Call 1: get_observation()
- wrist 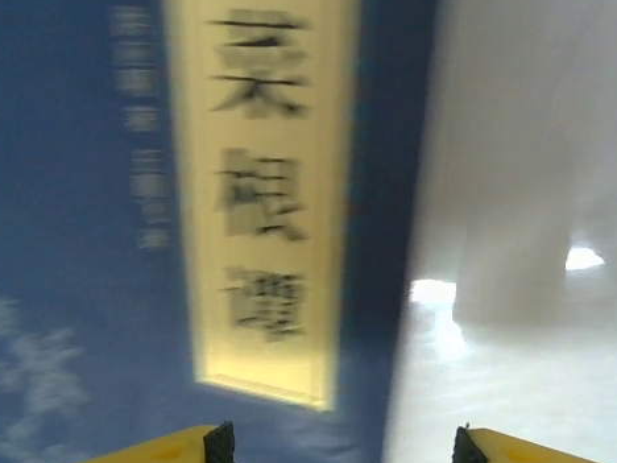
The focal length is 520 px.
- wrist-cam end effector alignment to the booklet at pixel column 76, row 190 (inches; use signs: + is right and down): (-2.2, -1.5)
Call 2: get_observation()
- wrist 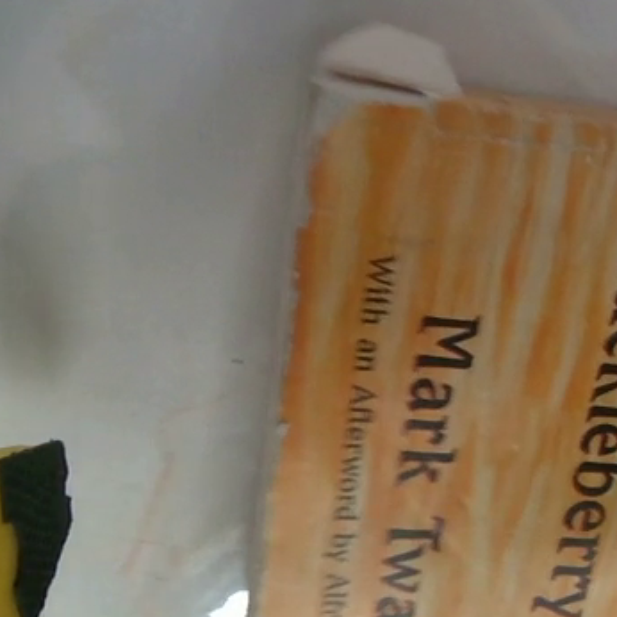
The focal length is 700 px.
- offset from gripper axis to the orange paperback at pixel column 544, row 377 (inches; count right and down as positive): (0.9, -0.6)
